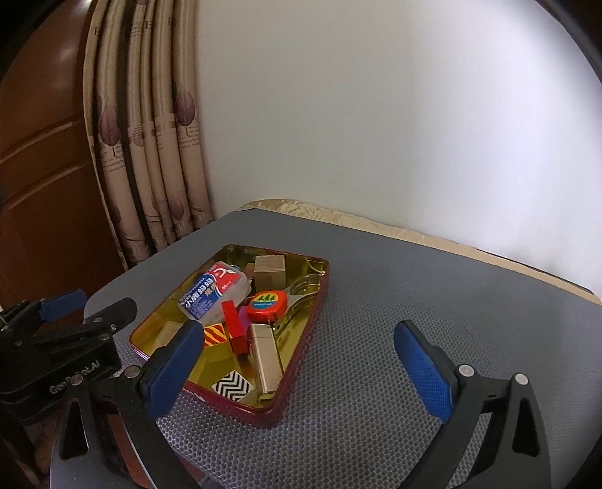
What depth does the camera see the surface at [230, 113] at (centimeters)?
It's 61.1 centimeters away.

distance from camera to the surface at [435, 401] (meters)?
0.061 meters, roughly.

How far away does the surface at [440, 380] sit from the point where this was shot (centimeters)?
It's about 6.1 centimeters away.

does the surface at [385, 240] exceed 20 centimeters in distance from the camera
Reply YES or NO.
YES

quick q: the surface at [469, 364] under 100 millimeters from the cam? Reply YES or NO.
NO

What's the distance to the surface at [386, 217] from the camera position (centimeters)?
The depth is 54.2 centimeters.

